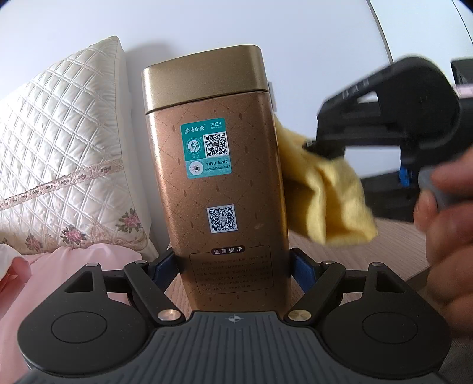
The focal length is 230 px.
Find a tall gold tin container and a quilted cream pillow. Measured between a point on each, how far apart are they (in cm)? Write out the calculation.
Tall gold tin container: at (224, 189), depth ≈ 10.7 cm
Quilted cream pillow: at (59, 154), depth ≈ 39.5 cm
Offset across the image ≈ 45.2 cm
Depth offset = 39.5 − 10.7 = 28.8 cm
Straight-line distance = √(offset across the image² + depth offset²) = √(45.2² + 28.8²) = 53.6 cm
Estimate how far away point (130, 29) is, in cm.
46.5
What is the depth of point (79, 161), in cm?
41.0
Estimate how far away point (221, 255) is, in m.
0.115
